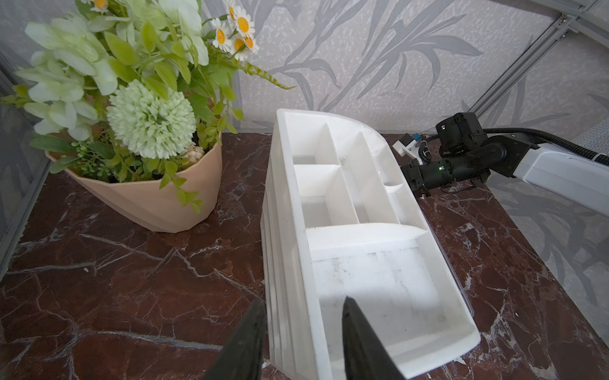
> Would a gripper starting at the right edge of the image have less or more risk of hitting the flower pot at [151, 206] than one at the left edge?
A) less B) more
A)
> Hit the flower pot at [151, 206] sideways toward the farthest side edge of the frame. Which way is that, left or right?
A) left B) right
B)
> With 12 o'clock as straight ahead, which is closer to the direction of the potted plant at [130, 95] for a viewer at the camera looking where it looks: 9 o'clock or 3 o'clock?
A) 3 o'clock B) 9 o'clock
B)
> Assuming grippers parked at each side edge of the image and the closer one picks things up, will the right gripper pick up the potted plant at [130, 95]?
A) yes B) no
B)
